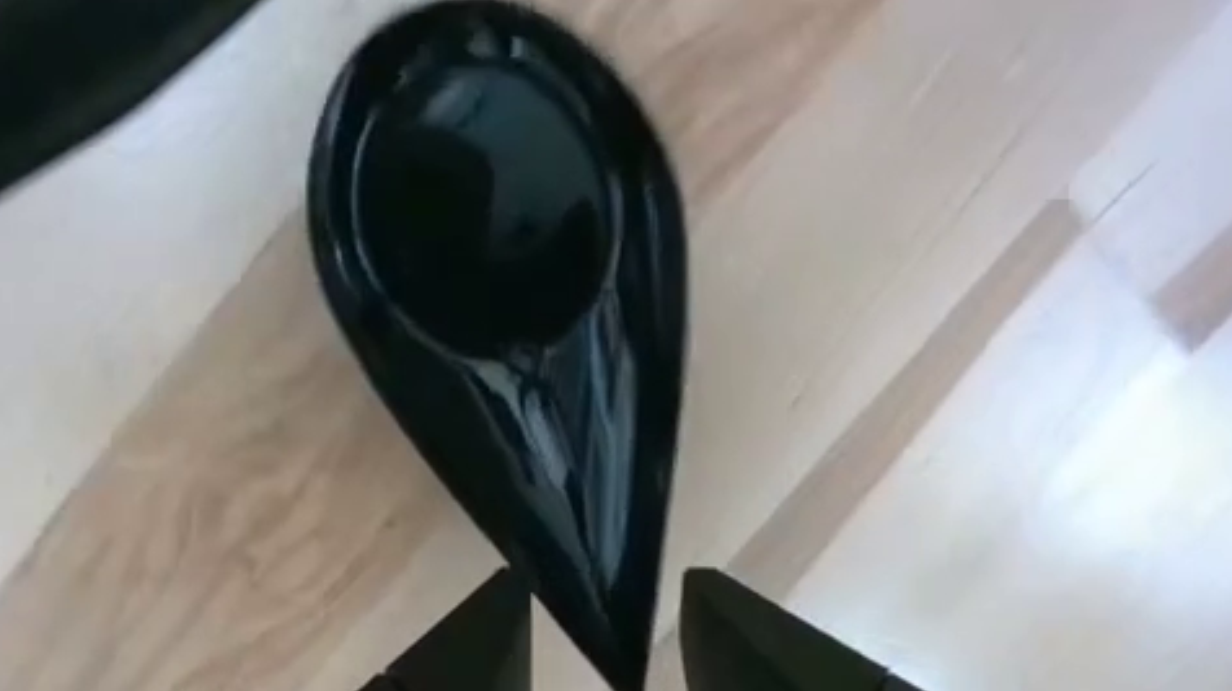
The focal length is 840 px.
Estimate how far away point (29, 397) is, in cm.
11.8
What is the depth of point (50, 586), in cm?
12.6
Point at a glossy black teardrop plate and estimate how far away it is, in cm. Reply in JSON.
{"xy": [493, 195], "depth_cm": 11.4}
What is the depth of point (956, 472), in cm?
15.0
